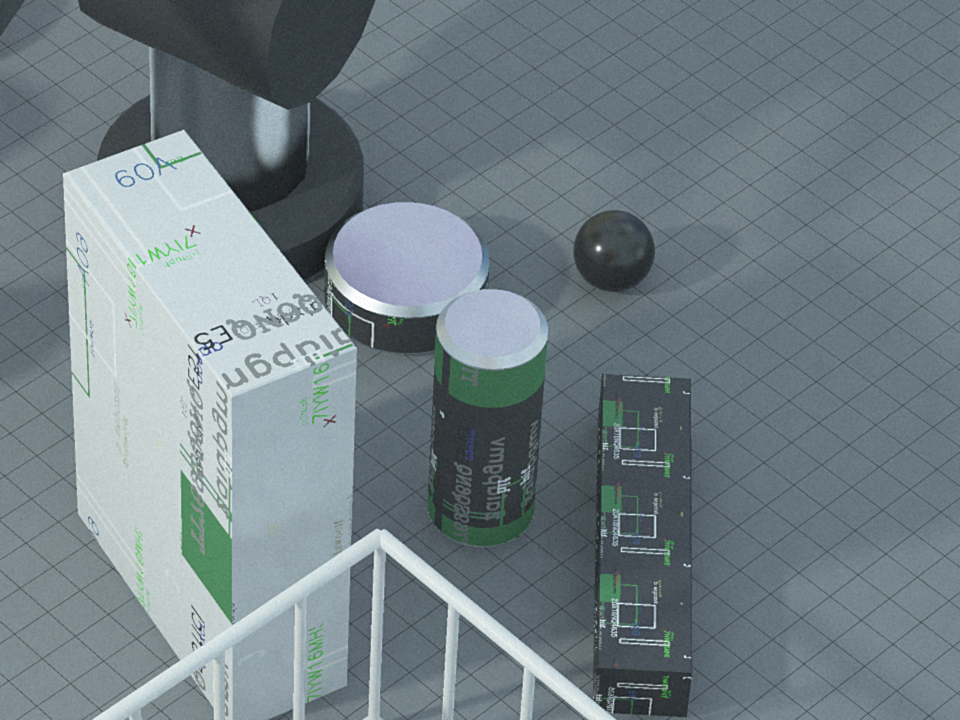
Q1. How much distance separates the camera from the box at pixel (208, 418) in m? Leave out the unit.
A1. 1.74

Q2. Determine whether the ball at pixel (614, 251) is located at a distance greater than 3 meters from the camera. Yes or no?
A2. No

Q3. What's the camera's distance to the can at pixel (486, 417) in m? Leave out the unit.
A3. 1.89

